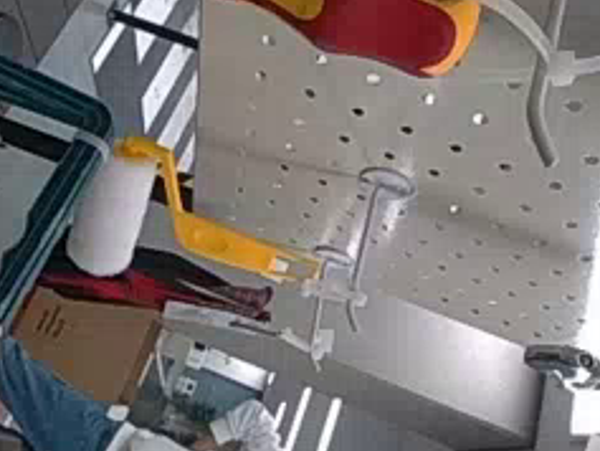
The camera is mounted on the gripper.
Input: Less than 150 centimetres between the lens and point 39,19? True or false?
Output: true
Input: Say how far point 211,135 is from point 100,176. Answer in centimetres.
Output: about 9.9 centimetres
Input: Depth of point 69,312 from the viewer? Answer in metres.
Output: about 2.753 metres
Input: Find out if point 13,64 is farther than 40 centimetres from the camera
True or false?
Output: false
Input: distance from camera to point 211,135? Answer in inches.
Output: about 15.2 inches
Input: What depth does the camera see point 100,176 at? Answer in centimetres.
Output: about 31.1 centimetres
